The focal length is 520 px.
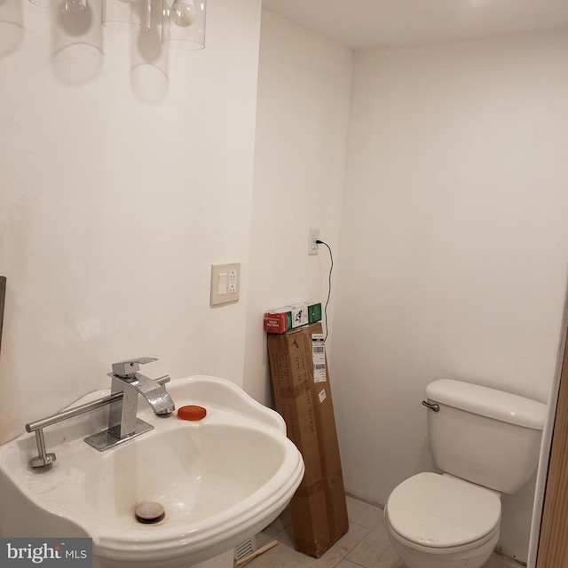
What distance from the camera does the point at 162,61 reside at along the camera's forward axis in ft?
4.29

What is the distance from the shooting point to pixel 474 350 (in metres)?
2.19

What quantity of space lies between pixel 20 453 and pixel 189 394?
18.6 inches

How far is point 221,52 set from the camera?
4.75 feet

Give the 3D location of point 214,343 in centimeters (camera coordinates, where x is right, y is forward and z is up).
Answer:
(-21, 159, -18)

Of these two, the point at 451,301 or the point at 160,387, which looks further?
the point at 451,301

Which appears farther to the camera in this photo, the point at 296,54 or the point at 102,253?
the point at 296,54

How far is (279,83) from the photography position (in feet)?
6.65

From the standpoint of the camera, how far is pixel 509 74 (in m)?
2.02

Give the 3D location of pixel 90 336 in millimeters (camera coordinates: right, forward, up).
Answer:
(-467, 1257, -128)

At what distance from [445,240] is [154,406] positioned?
1537mm

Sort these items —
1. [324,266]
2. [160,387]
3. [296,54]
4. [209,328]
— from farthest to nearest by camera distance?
[324,266] → [296,54] → [209,328] → [160,387]

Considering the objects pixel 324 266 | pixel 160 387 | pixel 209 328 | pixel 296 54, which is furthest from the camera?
pixel 324 266

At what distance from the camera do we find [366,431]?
2.52 metres

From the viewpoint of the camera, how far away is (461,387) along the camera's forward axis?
213 cm

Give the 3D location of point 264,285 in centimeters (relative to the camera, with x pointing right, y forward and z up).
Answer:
(-8, 213, -1)

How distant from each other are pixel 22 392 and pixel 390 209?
1707mm

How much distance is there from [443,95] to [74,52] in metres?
1.56

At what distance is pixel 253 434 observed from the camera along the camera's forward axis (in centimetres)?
132

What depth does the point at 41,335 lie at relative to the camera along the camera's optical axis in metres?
1.15

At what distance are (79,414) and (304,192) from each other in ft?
4.57

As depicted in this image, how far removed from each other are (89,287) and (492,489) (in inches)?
66.5

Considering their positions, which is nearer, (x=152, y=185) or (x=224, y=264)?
(x=152, y=185)
